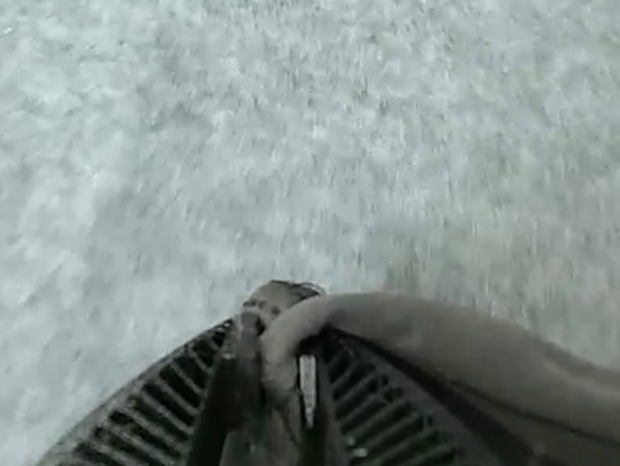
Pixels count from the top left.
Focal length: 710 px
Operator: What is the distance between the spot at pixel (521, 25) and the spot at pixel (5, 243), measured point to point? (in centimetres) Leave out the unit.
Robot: 17.1
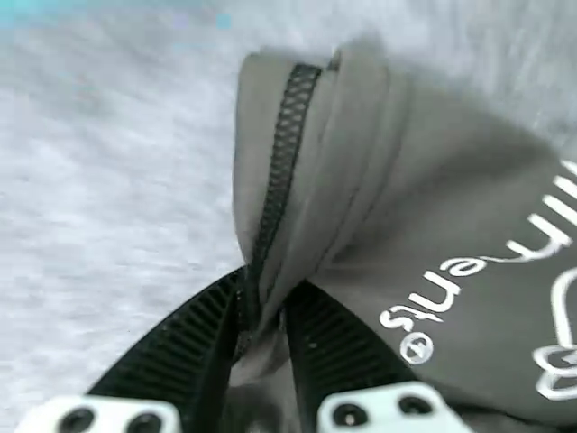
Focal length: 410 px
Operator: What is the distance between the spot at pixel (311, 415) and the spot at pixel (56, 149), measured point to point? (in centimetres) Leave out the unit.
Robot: 9.8
